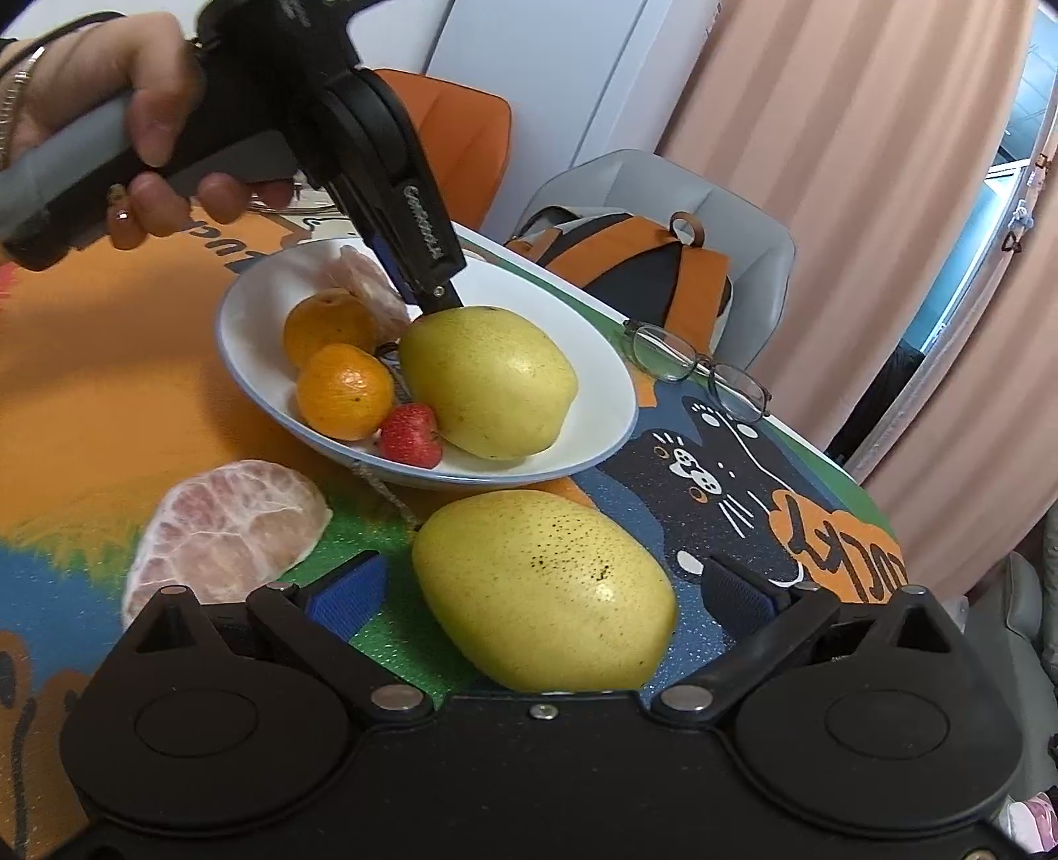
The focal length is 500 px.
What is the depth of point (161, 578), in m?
0.104
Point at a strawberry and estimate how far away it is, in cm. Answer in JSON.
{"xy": [409, 437], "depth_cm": 17.6}
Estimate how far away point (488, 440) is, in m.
0.189
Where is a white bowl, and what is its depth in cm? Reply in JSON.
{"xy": [600, 419], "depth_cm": 22.5}
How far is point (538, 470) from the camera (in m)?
0.177
